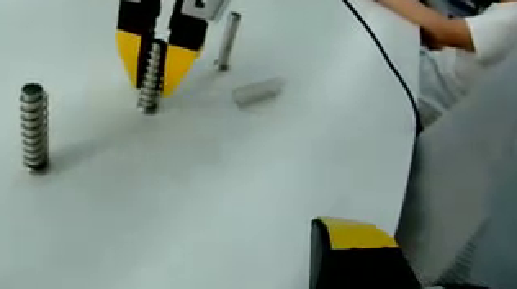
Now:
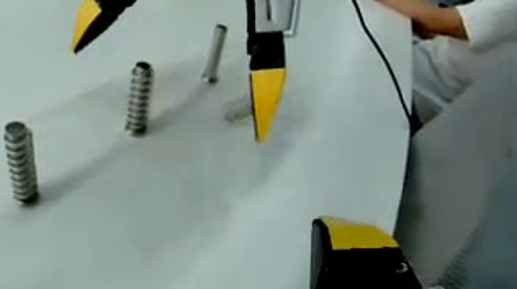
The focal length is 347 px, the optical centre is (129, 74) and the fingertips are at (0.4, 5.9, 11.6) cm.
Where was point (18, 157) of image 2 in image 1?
[32, 119]
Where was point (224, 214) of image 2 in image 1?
[231, 199]
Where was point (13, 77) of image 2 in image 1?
[26, 53]
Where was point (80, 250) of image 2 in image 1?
[88, 221]
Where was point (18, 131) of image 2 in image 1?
[34, 93]
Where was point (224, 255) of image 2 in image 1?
[230, 238]
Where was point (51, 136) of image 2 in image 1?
[62, 108]
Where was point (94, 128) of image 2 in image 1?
[104, 104]
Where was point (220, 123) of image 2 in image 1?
[229, 108]
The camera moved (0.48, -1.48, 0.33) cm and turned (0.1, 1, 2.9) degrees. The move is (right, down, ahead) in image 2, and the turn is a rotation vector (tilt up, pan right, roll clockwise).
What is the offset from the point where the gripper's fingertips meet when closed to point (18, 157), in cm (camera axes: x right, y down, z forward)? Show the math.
Same point in image 1: (32, 119)
Lens distortion: too large to triangulate
Depth ≈ 17.4 cm
Right of the camera ≈ -5.9 cm
Down from the camera ≈ 4.4 cm
From the fingertips = (right, down, depth) - fingertips = (-5.9, 4.4, 17.4) - (0.4, 5.9, 11.6) = (-6.3, -1.5, 5.8) cm
Is that point where the fingertips would close? no
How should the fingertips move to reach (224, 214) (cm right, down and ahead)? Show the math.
Same point in image 1: (231, 199)
Lens distortion: too large to triangulate
Depth ≈ 20.1 cm
Right of the camera ≈ 6.1 cm
Down from the camera ≈ 8.9 cm
From the fingertips = (right, down, depth) - fingertips = (6.1, 8.9, 20.1) - (0.4, 5.9, 11.6) = (5.7, 3.0, 8.5) cm
Is that point where the fingertips would close? no
